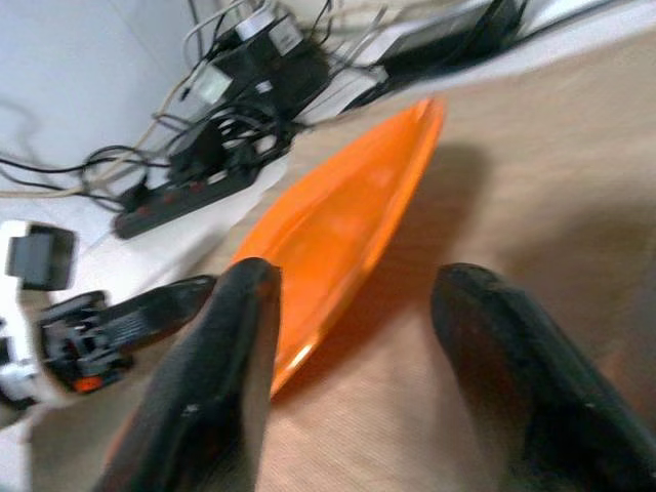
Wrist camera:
Please estimate how far the surface at (643, 152) lies from the surface at (259, 269). -> roughly 20.9 cm
Please estimate how far the surface at (24, 254) lies from the surface at (641, 261). -> roughly 32.7 cm
Please estimate how far the surface at (36, 272) lies from the surface at (236, 154). -> roughly 28.6 cm
Can you tell how far the surface at (24, 254) is from the camera? -> roughly 25.4 cm
What is the depth value of the surface at (17, 469)? -> roughly 29.4 cm
I'd like the distance from the camera to the surface at (641, 261). -> roughly 16.4 cm
If I'm looking through this camera, how far away is the surface at (36, 272)? -> roughly 25.4 cm
